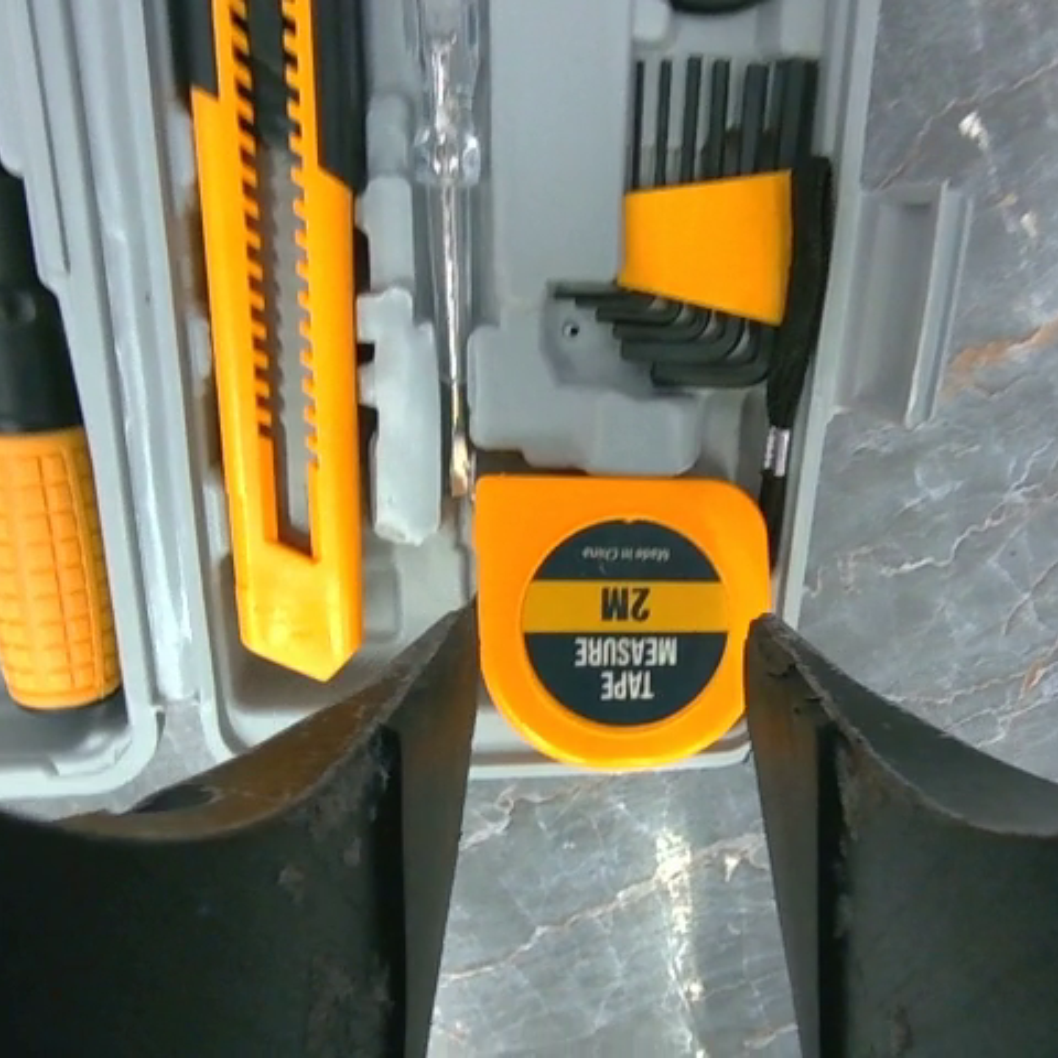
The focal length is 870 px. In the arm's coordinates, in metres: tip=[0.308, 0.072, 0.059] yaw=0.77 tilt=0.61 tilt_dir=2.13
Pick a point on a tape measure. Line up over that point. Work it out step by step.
Tape measure: at (622, 585)
Going straight down, the gripper lands at: (596, 598)
Offset right in the picture ≈ 0.005 m
Offset up in the picture ≈ 0.002 m
Picture right, in the arm's axes = (cos(yaw), sin(yaw)) = (cos(0.77), sin(0.77)) = (0.718, 0.696)
Picture up, in the arm's axes = (-sin(yaw), cos(yaw)) = (-0.696, 0.718)
Move = offset right × picture right + offset up × picture up = 0.005 × (0.718, 0.696) + 0.002 × (-0.696, 0.718) = (0.002, 0.005) m
New position = tip + move = (0.308, 0.072) + (0.002, 0.005) = (0.310, 0.077) m
Distance to move = √(0.002² + 0.005²) = 0.005 m
Lined up to begin with (within 0.02 m)? 0.005 < 0.02, so yes
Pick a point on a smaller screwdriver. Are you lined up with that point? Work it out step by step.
Smaller screwdriver: at (31, 490)
Going straight down, the gripper lands at: (596, 598)
Offset right in the picture ≈ -0.099 m
Offset up in the picture ≈ 0.025 m
Picture right, in the arm's axes = (cos(yaw), sin(yaw)) = (cos(0.77), sin(0.77)) = (0.718, 0.696)
Picture up, in the arm's axes = (-sin(yaw), cos(yaw)) = (-0.696, 0.718)
Move = offset right × picture right + offset up × picture up = -0.099 × (0.718, 0.696) + 0.025 × (-0.696, 0.718) = (-0.088, -0.051) m
New position = tip + move = (0.308, 0.072) + (-0.088, -0.051) = (0.220, 0.021) m
Distance to move = √((-0.088)² + (-0.051)²) = 0.102 m
Lined up (within 0.02 m)? 0.102 ≥ 0.02, so no
